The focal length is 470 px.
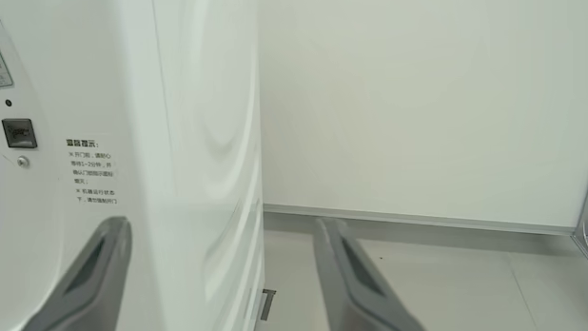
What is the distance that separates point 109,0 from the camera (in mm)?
240

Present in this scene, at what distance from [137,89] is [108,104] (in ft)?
0.06

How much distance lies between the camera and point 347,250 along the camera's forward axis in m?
0.10

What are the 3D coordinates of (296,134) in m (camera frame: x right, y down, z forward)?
(-0.002, -0.057, 0.880)

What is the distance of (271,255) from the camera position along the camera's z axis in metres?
0.94

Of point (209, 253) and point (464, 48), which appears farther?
point (464, 48)

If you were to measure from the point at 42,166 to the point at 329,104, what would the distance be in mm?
612

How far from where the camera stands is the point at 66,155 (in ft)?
0.89

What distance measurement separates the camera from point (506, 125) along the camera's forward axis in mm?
851

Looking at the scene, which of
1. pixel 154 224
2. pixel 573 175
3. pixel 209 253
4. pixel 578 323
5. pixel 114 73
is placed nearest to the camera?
pixel 114 73

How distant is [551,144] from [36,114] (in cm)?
82.1

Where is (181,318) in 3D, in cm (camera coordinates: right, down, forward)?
(-8.9, 12.0, 35.0)

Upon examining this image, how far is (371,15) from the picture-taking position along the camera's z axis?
2.598 feet

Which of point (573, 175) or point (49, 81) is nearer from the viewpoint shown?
point (49, 81)

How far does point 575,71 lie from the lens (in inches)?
31.80

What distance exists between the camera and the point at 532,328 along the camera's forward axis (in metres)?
0.78

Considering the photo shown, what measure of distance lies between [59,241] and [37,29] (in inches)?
5.55

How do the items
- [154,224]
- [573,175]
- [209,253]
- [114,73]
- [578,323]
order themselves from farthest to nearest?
[573,175] → [578,323] → [209,253] → [154,224] → [114,73]

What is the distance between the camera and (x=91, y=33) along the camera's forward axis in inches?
9.65

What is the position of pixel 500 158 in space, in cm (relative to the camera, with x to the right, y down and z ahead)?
(34.4, -0.9, 87.8)

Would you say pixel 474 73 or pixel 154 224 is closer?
pixel 154 224

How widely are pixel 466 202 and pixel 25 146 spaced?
2.615 feet

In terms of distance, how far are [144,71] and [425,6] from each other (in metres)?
0.61
